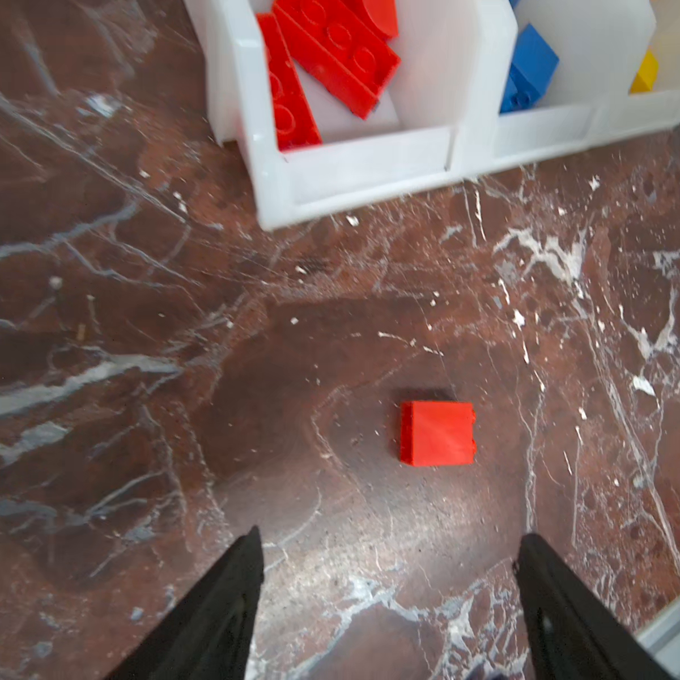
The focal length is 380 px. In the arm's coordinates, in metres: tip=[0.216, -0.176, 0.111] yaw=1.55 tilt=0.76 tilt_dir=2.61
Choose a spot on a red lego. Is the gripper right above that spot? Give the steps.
Red lego: pixel (438, 423)
Where the gripper would land: (295, 486)
Gap right in the image ≈ 0.072 m
Gap up in the image ≈ 0.028 m
Image right, in the arm's axes = (cos(yaw), sin(yaw)) = (cos(1.55), sin(1.55)) = (0.021, 1.000)
Image up, in the arm's axes = (-sin(yaw), cos(yaw)) = (-1.000, 0.021)
Move = gap right · image right + gap up · image up = 0.072 · (0.021, 1.000) + 0.028 · (-1.000, 0.021) = (-0.026, 0.073) m
Goal = tip + move = (0.216, -0.176) + (-0.026, 0.073) = (0.190, -0.103) m
Length of the move = √((-0.026)² + 0.073²) = 0.077 m
Lined up (within 0.02 m)? 0.077 ≥ 0.02, so no
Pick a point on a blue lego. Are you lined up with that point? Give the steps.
Blue lego: pixel (533, 67)
Where the gripper would land: (295, 486)
Gap right in the image ≈ 0.135 m
Gap up in the image ≈ 0.238 m
Image right, in the arm's axes = (cos(yaw), sin(yaw)) = (cos(1.55), sin(1.55)) = (0.021, 1.000)
Image up, in the arm's axes = (-sin(yaw), cos(yaw)) = (-1.000, 0.021)
Move = gap right · image right + gap up · image up = 0.135 · (0.021, 1.000) + 0.238 · (-1.000, 0.021) = (-0.235, 0.140) m
Goal = tip + move = (0.216, -0.176) + (-0.235, 0.140) = (-0.019, -0.036) m
Length of the move = √((-0.235)² + 0.140²) = 0.274 m
Lined up (within 0.02 m)? 0.274 ≥ 0.02, so no
